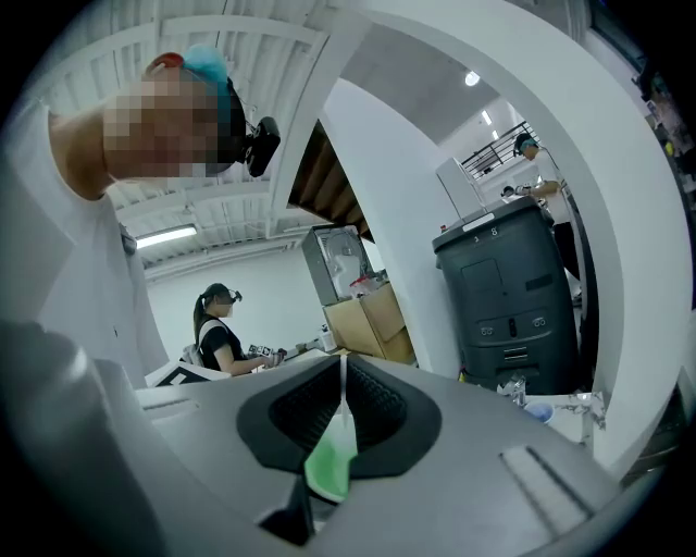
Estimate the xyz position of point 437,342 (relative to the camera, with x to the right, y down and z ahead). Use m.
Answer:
(0.522, 0.385, 0.841)

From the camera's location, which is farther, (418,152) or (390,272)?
(418,152)

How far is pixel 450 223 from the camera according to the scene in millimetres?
1332

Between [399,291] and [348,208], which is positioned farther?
[348,208]

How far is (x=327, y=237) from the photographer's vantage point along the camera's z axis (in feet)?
5.702

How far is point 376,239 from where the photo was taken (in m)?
0.905

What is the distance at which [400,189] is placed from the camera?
1045mm

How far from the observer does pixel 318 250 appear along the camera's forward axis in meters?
1.706

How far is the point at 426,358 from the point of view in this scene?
0.793m

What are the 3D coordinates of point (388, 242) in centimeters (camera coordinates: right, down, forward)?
(22.0, -17.7, 84.5)

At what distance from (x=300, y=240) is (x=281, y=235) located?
1.874 ft

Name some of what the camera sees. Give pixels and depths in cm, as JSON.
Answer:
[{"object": "brush", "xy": [343, 384], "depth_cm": 9.9}]

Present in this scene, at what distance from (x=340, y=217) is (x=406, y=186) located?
5.268 feet

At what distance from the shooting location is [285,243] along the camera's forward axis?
3.213m

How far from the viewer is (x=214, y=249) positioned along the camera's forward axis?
2645 millimetres

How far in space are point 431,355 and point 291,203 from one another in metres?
2.460

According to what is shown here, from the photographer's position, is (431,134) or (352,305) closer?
(352,305)

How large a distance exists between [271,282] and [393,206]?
2.977 meters
